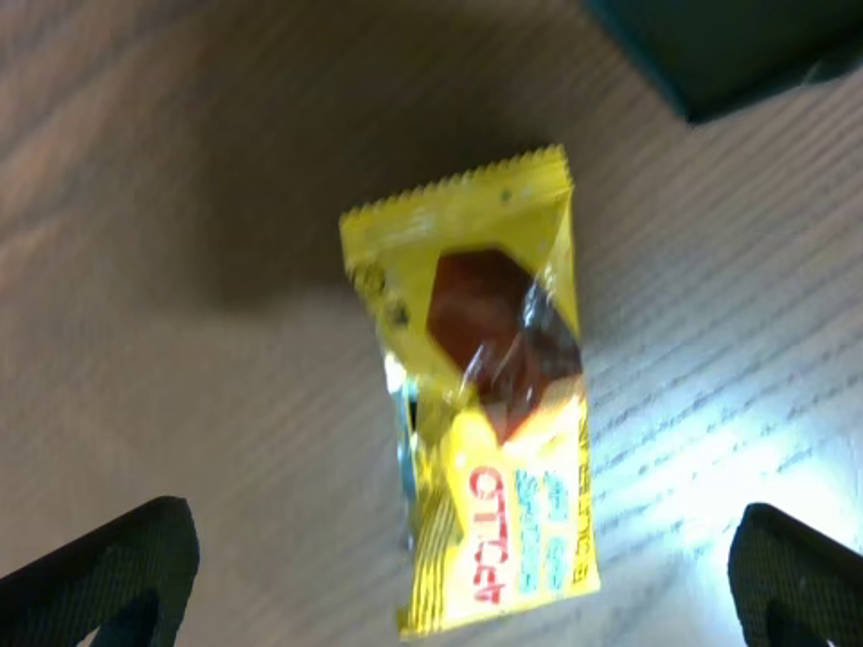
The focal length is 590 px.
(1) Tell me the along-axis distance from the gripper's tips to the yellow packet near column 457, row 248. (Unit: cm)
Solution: 4.9 centimetres
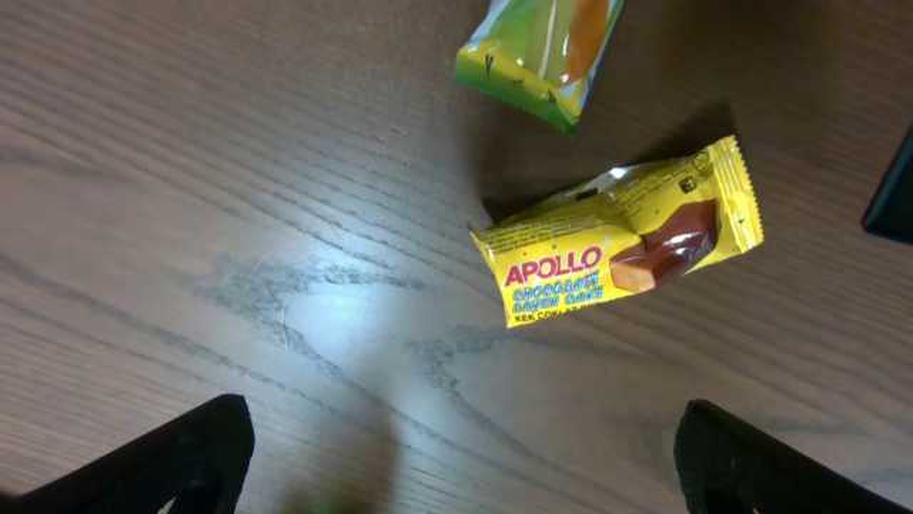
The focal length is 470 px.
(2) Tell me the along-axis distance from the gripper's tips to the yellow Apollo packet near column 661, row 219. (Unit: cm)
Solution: 9.5 centimetres
